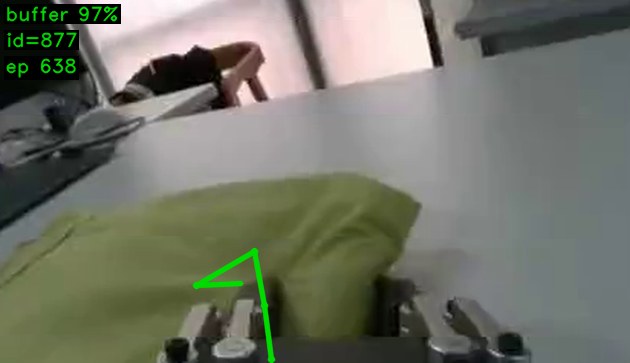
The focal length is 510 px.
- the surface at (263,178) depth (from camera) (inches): 16.6
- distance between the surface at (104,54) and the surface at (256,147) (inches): 90.2
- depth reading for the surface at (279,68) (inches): 81.5
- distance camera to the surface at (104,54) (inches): 98.1
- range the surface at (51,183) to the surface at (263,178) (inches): 13.6
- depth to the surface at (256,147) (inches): 20.0
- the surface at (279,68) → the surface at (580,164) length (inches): 73.7
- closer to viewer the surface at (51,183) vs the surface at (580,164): surface at (580,164)
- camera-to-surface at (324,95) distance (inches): 23.9
